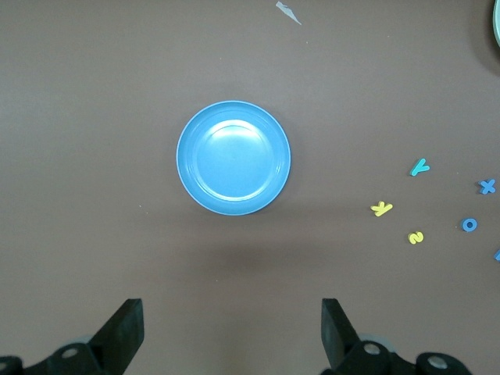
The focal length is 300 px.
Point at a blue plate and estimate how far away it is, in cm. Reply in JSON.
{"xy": [233, 148], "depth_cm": 53.6}
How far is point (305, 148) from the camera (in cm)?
53.9
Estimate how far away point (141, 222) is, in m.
0.567
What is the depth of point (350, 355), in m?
0.104
